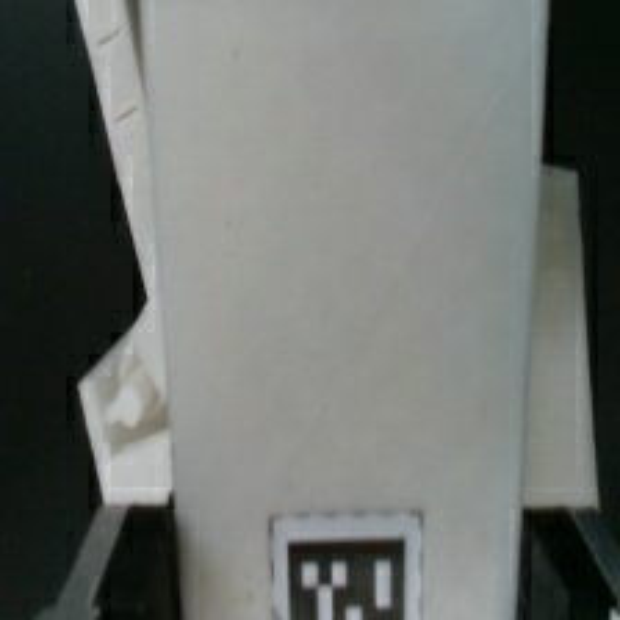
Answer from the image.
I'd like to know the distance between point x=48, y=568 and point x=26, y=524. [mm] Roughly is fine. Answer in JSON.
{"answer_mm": 20}
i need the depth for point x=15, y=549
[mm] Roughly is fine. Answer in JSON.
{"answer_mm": 270}
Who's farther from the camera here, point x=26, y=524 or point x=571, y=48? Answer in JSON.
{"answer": "point x=26, y=524"}
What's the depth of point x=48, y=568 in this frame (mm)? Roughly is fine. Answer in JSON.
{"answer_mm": 271}
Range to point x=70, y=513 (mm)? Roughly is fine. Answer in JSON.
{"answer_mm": 265}
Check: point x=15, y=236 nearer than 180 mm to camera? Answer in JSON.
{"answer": false}
